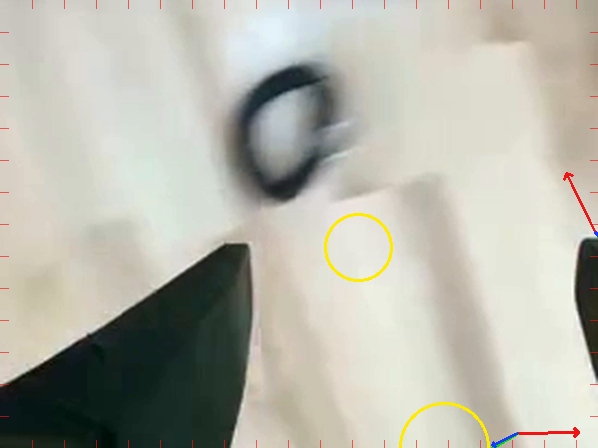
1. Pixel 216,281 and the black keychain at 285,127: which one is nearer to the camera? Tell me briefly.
Pixel 216,281 is the nearer one.
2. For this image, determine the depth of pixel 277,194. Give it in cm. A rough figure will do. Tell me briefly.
30 cm from the camera.
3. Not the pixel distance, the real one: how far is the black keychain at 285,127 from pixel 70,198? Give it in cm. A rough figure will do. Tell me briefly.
Straight line: 10 cm.
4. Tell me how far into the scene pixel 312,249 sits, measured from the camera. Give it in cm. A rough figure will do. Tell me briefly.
Roughly 30 cm.
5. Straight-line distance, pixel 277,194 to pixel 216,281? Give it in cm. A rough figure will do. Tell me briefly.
Around 21 cm, point to point.
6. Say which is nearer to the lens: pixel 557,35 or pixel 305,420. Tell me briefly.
Pixel 557,35 is closer.
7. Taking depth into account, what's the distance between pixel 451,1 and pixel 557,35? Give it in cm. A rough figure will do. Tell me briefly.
I get 4 cm.
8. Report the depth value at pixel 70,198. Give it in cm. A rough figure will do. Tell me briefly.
It's 31 cm away.
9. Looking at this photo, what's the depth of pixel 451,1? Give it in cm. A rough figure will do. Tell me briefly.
Close to 27 cm.
